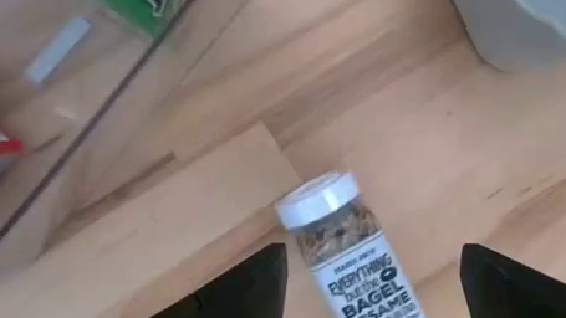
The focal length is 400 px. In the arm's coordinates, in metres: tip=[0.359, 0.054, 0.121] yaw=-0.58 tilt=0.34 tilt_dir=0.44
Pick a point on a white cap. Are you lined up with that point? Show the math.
White cap: at (316, 199)
Spot straight below the gripper: (328, 222)
Offset right in the image ~ -0.006 m
Offset up in the image ~ 0.011 m
Image right, in the arm's axes = (cos(yaw), sin(yaw)) = (cos(-0.58), sin(-0.58)) = (0.836, -0.548)
Image up, in the arm's axes = (-sin(yaw), cos(yaw)) = (0.548, 0.836)
Move = offset right * image right + offset up * image up = -0.006 * (0.836, -0.548) + 0.011 * (0.548, 0.836) = (0.001, 0.012) m
Target = tip + move = (0.359, 0.054) + (0.001, 0.012) = (0.360, 0.066) m
Distance to move = sqrt(0.001**2 + 0.012**2) = 0.012 m
Lined up (within 0.02 m)? 0.012 < 0.02, so yes
